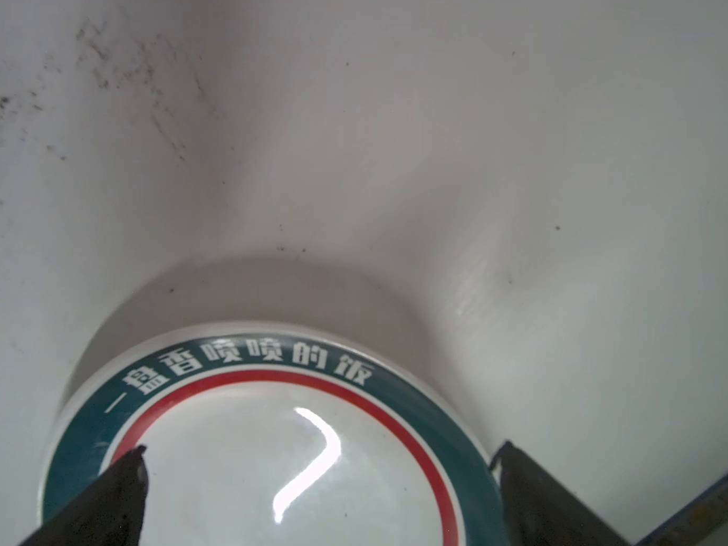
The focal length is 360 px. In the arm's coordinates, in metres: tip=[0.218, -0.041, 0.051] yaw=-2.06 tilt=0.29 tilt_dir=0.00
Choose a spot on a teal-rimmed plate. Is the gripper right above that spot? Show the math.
Teal-rimmed plate: pixel (285, 474)
Spot straight below the gripper: (333, 393)
Gap right in the picture ≈ -0.021 m
Gap up in the picture ≈ -0.039 m
Picture right, in the arm's axes = (cos(yaw), sin(yaw)) = (cos(-2.06), sin(-2.06)) = (-0.470, -0.883)
Picture up, in the arm's axes = (-sin(yaw), cos(yaw)) = (0.883, -0.470)
Move = gap right × picture right + gap up × picture up = -0.021 × (-0.470, -0.883) + (-0.039) × (0.883, -0.470) = (-0.025, 0.037) m
Goal = tip + move = (0.218, -0.041) + (-0.025, 0.037) = (0.193, -0.004) m
Distance to move = √((-0.025)² + 0.037²) = 0.045 m
Lined up (within 0.02 m)? 0.045 ≥ 0.02, so no
